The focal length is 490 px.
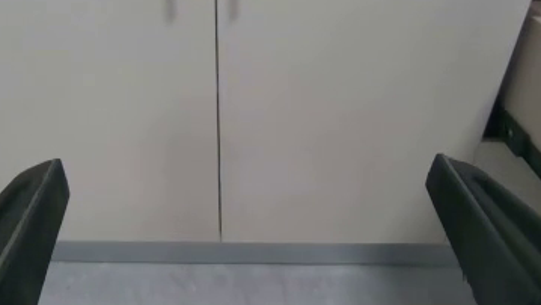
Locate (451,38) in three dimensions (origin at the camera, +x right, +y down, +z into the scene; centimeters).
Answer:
(23.4, -14.8, 69.7)

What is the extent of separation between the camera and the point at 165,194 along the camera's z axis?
2.679 ft

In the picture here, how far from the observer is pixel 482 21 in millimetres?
686

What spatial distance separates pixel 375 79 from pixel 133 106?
34.7cm

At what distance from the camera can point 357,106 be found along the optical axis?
0.746m

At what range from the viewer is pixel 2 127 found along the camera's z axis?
0.718m

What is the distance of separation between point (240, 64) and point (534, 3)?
0.390 metres

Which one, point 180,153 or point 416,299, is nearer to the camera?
point 180,153

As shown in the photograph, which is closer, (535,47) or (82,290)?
(535,47)

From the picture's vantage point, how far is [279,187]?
2.705 ft

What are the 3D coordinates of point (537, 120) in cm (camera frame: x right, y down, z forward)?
(34.0, -4.0, 68.4)

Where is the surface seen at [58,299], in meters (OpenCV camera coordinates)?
(-0.399, 0.275, 0.876)

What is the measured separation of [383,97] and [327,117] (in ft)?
0.269

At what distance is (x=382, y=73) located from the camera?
71.9 centimetres

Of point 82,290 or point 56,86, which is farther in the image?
point 82,290

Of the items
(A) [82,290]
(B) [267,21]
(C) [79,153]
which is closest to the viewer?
(B) [267,21]

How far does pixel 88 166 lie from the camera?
771 mm

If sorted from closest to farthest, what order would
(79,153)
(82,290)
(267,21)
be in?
(267,21), (79,153), (82,290)

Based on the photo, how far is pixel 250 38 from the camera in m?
0.674

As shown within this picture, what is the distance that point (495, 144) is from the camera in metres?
0.793

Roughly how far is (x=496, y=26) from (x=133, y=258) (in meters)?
0.720

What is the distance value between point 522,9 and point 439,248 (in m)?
0.473

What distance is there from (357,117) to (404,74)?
86 millimetres
